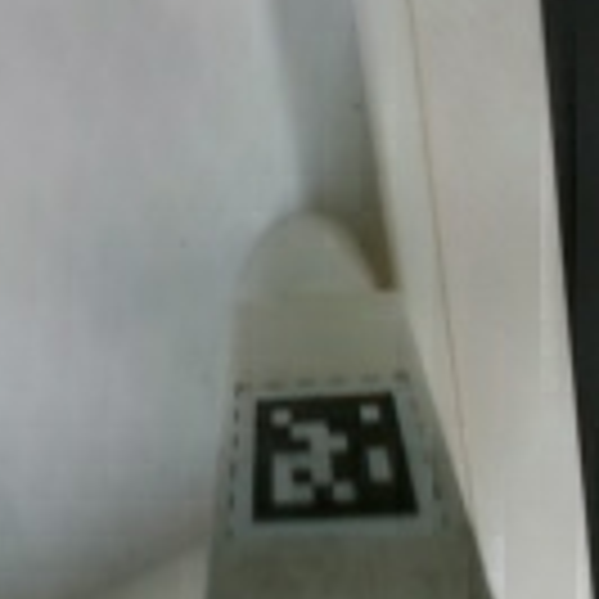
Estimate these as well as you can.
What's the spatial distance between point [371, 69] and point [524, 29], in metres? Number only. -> 0.025
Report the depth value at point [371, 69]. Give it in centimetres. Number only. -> 11.7
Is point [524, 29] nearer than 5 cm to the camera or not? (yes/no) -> No.
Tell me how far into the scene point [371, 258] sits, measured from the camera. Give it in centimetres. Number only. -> 14.5
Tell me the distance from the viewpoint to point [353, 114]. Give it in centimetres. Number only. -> 14.0
